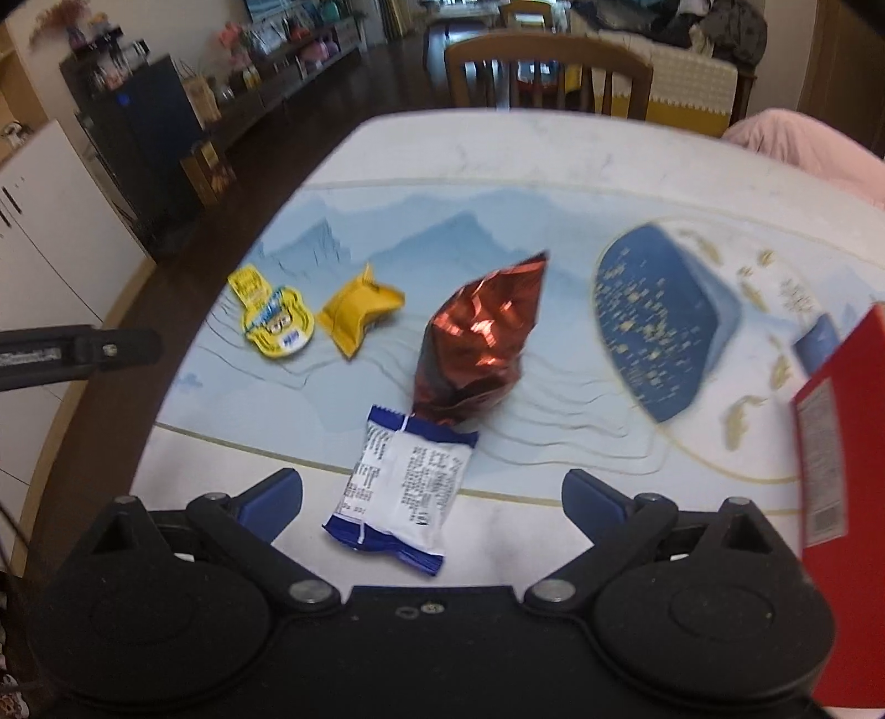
Question: Give me a length estimate for the shiny red bag. Say it as you would aloud.
Answer: Nine centimetres

Question: Determine whether the yellow printed packet at (x=274, y=321) or the shiny red bag is closer to the camera.
Answer: The shiny red bag

Question: How far should the jaws open to grab the shiny red bag? Say it as you would aloud.
Answer: Five centimetres

Question: How far into the scene is the wooden chair, counting from the camera? Say it as you would aloud.
Answer: Sixty-four centimetres

